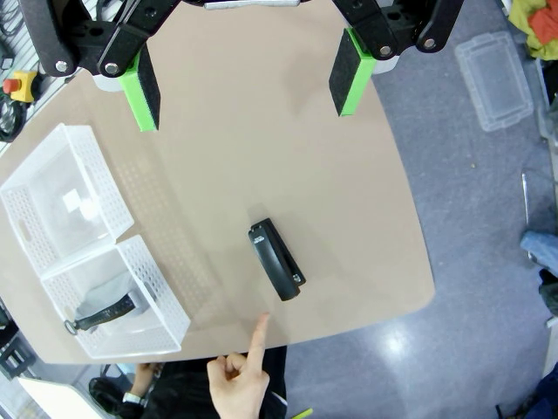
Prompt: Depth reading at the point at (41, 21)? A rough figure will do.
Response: It's roughly 6 cm from the lens.

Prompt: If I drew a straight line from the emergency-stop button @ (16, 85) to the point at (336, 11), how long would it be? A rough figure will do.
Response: About 76 cm apart.

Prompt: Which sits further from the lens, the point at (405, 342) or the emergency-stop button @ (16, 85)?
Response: The point at (405, 342).

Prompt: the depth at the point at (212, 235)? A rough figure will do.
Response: That's 50 cm.

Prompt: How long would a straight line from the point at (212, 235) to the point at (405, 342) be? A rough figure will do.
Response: Around 153 cm.

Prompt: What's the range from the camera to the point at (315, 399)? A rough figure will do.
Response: Its depth is about 179 cm.

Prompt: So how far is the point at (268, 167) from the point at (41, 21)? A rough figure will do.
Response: About 39 cm apart.

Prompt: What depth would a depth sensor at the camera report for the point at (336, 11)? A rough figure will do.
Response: Close to 37 cm.

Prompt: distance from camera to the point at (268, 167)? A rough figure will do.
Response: The camera is 45 cm from the point at (268, 167).

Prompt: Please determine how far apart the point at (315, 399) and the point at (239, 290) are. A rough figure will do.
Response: approx 173 cm

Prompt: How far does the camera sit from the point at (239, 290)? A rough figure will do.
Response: Maybe 52 cm.

